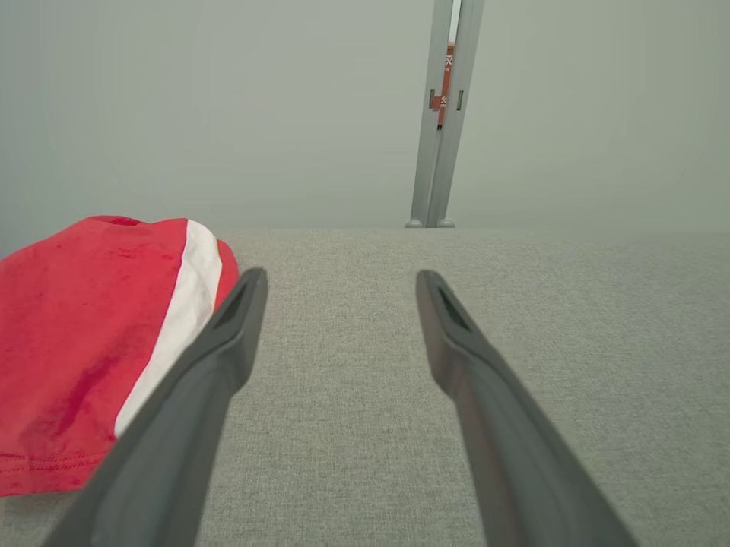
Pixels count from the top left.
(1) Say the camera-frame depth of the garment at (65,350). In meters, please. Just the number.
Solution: 0.215
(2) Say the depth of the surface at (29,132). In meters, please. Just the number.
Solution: 0.620
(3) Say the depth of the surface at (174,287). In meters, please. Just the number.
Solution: 0.278
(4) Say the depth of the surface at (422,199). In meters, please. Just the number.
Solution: 0.782
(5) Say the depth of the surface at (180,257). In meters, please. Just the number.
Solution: 0.302
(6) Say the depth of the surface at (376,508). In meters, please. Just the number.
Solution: 0.207
